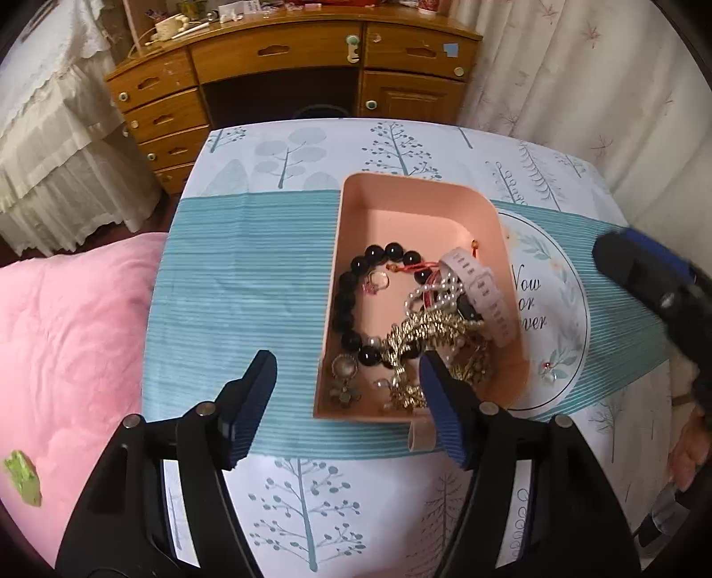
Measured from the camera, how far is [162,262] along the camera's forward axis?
8.76 inches

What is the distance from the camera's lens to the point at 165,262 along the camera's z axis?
8.76 inches

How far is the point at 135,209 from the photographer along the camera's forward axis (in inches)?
37.14

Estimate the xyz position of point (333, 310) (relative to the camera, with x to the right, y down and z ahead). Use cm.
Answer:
(-1.1, 2.0, 19.2)

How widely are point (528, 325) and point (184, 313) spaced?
11.87 inches

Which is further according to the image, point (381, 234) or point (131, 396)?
point (131, 396)

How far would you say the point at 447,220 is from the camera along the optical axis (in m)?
0.245

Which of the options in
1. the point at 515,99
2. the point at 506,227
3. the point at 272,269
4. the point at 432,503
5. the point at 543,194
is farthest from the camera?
the point at 515,99

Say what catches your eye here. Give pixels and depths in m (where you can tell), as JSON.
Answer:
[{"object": "pink open box", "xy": [414, 209], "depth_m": 0.243}, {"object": "short pink strap", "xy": [421, 434], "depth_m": 0.145}, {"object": "pearl earring", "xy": [550, 374], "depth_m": 0.187}, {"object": "black bead bracelet", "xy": [347, 303]}, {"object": "lilac watch strap", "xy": [485, 294], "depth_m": 0.146}, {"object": "small ring", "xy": [378, 281]}]

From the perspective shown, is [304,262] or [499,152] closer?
[304,262]

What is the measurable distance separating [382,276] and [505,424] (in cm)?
16.3

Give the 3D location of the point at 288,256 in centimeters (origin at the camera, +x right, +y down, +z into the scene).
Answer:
(-5.1, -2.0, 22.7)

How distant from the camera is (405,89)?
71.5cm

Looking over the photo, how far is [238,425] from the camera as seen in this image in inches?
2.80

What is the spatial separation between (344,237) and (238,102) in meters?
0.869

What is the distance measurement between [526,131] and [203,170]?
699 millimetres

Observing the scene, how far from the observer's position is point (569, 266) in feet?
0.769

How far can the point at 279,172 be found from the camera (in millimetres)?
270
